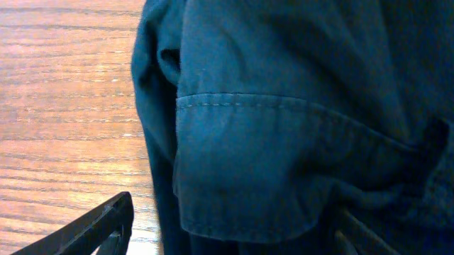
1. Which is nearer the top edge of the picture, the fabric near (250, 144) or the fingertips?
the fabric near (250, 144)
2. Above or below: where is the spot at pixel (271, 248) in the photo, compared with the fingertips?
below
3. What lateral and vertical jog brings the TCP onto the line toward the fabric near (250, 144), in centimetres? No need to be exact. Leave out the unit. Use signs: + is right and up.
[1, 4]
